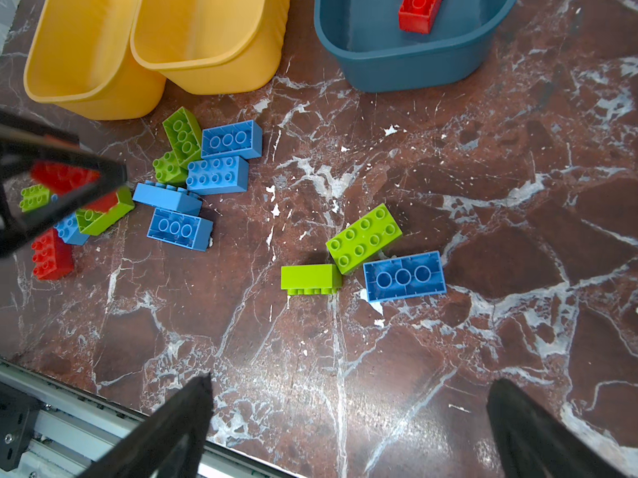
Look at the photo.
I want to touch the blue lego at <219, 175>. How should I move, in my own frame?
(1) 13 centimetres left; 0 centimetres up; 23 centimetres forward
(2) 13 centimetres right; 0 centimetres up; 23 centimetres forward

(1)

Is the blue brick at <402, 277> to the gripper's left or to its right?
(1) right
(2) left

(1)

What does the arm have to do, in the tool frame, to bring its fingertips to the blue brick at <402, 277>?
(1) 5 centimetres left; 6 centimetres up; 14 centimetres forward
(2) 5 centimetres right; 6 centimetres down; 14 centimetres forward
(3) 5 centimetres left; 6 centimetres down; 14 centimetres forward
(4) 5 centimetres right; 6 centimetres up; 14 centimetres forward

(2)

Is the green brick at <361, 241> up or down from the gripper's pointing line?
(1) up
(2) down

(2)

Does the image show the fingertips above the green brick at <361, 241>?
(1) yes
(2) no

(2)

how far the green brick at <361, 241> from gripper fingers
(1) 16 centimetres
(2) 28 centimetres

(1)

